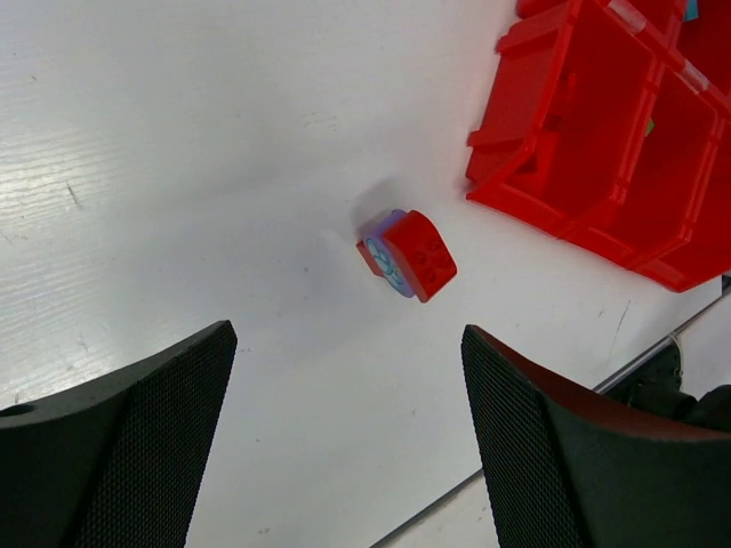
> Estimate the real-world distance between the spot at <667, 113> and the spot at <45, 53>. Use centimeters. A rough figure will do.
55 centimeters
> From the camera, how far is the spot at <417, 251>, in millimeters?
309 millimeters
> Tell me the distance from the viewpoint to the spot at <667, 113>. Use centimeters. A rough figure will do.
47 centimeters
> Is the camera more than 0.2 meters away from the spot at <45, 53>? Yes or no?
yes
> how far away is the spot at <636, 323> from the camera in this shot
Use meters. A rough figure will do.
0.57 meters
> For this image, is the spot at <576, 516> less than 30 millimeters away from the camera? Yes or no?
no
